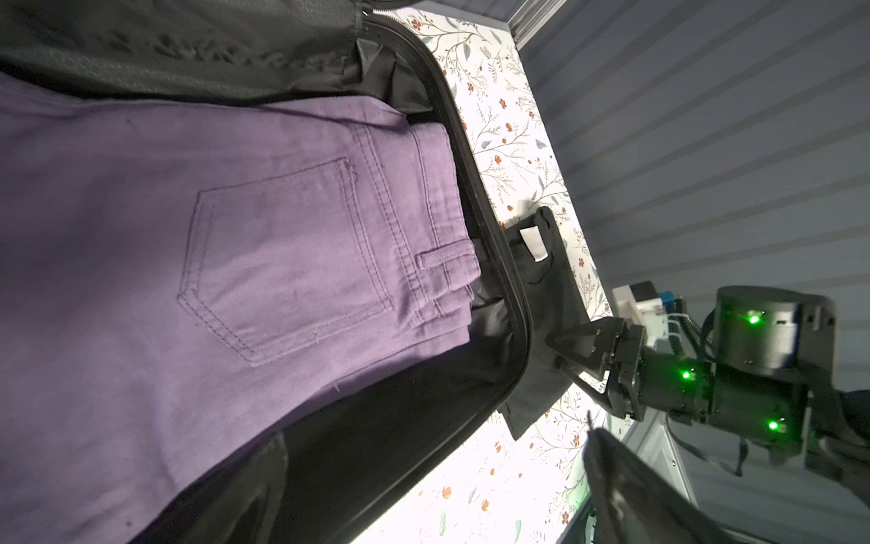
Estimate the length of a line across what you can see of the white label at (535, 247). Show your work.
True span ≈ 4.9 cm
Edge pixels: (528, 228), (540, 260)
Apparent span = sqrt((540 - 528)^2 + (260 - 228)^2) = 34 px
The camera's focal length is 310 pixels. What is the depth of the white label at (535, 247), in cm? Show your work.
Depth = focal length * true span / apparent span = 310 * 4.9 / 34 = 44.7 cm
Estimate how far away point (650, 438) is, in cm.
56.9
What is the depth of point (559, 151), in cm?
64.1
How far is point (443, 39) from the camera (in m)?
0.462
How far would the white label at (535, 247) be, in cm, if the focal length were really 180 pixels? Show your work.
Depth = focal length * true span / apparent span = 180 * 4.9 / 34 = 25.9 cm
